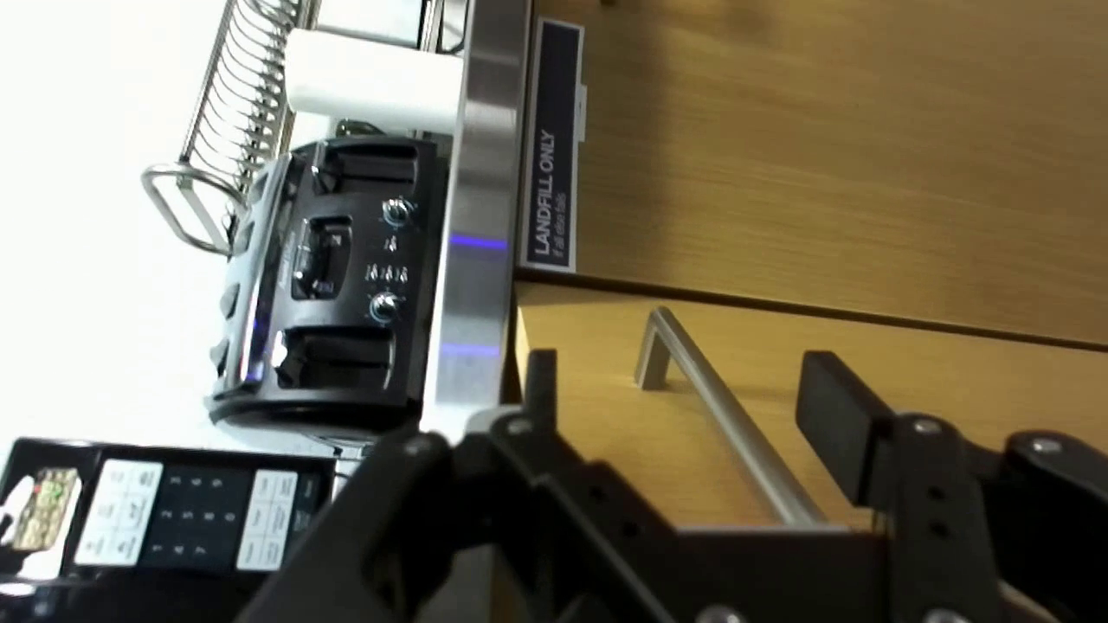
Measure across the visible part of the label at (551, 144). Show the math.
True size ~ 3.0 cm
Edges: (531, 144), (578, 146)
Size in the image = sqrt((578 - 531)**2 + (146 - 144)**2) = 47 px
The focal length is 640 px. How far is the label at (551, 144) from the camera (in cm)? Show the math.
Depth = focal length * true size / size in the image = 640 * 3.0 / 47 = 40.9 cm
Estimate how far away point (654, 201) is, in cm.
40.5
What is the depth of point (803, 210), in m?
0.430
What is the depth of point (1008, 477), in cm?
11.5
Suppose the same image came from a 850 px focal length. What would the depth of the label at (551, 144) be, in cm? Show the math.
Depth = focal length * true size / size in the image = 850 * 3.0 / 47 = 54.3 cm
